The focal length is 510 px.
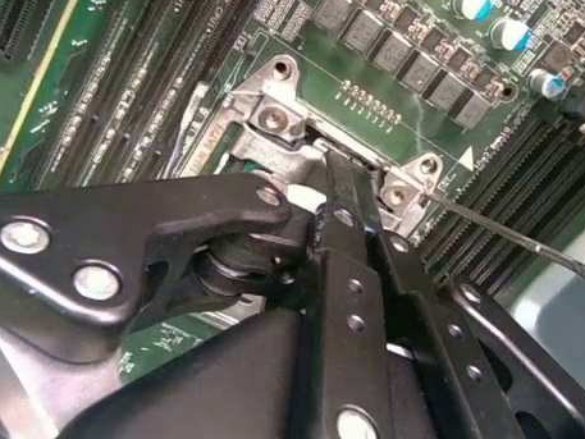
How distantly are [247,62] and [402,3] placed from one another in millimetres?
48

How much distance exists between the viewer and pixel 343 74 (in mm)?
152

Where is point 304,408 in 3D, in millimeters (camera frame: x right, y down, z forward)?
(2, 24, 65)

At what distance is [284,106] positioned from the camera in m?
0.15

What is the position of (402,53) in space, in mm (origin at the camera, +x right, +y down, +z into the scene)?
(31, -47, 142)

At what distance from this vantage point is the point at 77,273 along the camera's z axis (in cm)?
6.9

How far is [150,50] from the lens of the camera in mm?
144

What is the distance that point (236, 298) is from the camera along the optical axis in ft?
0.37

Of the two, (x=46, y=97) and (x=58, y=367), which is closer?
(x=58, y=367)

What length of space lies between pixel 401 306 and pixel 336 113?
7.5cm

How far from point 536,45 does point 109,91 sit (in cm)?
12.8

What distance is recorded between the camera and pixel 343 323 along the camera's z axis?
0.265ft

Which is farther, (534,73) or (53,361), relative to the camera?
(534,73)

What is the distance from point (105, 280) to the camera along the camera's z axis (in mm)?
70

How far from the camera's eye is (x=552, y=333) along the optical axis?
176 mm

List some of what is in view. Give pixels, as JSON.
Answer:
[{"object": "thin lever", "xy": [536, 247]}]

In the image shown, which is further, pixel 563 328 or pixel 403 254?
pixel 563 328

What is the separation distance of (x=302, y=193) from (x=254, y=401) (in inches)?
2.94
